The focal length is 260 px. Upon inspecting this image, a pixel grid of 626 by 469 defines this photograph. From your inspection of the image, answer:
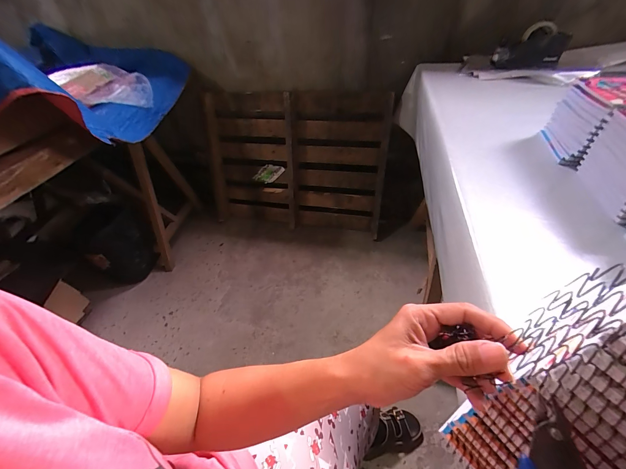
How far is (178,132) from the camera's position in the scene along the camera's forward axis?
1.50m

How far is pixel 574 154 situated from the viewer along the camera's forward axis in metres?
0.50

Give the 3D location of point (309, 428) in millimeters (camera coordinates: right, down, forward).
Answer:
(-5, 298, 404)

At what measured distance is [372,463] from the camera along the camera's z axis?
83.7 centimetres

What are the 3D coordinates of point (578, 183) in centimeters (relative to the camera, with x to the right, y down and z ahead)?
(49.2, -9.6, 48.8)

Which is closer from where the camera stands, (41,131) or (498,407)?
(498,407)

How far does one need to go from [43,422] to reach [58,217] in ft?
6.20

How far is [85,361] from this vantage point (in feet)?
0.65

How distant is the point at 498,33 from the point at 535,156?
84.1cm

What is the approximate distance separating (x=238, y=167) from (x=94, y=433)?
1.52m

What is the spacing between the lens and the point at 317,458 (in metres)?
0.38

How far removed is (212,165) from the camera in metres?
1.60

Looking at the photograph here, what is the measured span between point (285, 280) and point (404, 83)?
1.10 metres

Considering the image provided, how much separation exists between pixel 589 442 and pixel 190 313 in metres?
1.35

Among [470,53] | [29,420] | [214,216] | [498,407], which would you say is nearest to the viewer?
[29,420]

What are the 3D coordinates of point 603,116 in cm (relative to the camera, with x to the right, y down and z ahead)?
(50.0, -20.3, 45.3)

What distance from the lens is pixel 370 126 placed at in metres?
1.30

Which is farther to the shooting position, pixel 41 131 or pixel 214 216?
pixel 214 216

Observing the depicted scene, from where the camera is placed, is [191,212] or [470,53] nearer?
[470,53]

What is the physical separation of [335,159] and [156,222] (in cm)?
95.4

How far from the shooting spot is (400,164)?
1379mm

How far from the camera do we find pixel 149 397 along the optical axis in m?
0.23

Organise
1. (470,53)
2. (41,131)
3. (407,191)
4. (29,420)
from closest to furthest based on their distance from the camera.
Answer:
(29,420), (41,131), (470,53), (407,191)
